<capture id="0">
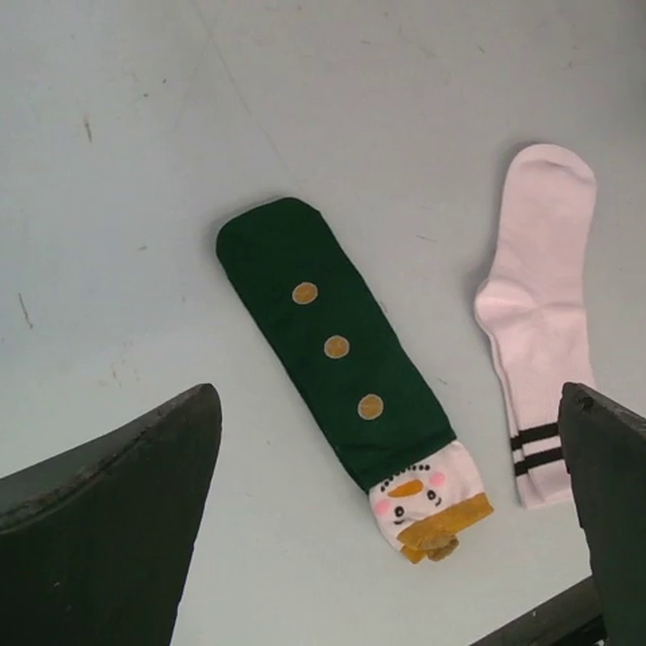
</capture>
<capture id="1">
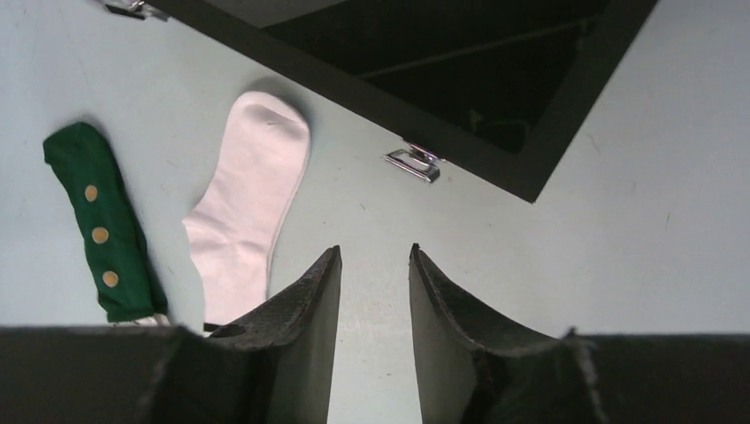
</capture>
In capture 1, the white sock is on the left.
